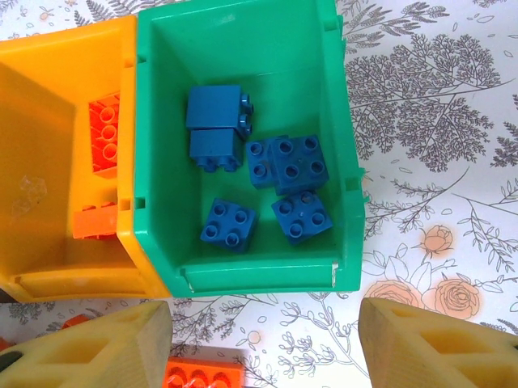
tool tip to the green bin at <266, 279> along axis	8.3 centimeters
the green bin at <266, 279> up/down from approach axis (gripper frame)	down 5.7 centimeters
